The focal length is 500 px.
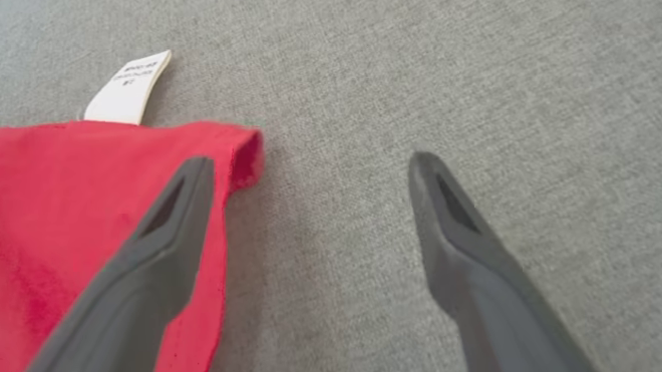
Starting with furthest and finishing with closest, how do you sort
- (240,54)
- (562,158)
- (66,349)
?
1. (240,54)
2. (562,158)
3. (66,349)

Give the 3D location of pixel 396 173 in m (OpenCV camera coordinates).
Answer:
(0.018, -0.004, 0.131)

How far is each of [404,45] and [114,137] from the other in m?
0.105

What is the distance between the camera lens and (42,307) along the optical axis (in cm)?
15.3

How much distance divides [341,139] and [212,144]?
38 millimetres

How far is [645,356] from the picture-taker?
0.316 ft

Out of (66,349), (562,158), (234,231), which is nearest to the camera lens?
(66,349)

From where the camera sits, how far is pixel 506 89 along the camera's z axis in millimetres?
128

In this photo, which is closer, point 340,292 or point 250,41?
point 340,292

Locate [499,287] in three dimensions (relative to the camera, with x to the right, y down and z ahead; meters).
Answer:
(0.026, 0.015, 0.075)

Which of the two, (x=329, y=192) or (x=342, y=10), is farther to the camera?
(x=342, y=10)

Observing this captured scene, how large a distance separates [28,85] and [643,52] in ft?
0.769

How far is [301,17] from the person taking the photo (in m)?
0.167

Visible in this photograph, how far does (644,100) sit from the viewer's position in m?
0.114

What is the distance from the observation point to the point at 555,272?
10.8cm

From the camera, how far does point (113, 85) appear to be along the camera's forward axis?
7.15 inches

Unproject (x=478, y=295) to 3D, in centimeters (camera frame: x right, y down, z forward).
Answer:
(2.3, 1.6, 7.5)

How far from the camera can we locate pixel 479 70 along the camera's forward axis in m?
0.133

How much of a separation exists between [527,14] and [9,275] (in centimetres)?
18.1

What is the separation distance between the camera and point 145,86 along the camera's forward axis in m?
0.172

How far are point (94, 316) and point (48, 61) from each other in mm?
189

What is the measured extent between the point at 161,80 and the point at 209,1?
0.039 metres

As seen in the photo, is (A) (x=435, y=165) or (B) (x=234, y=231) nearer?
(A) (x=435, y=165)
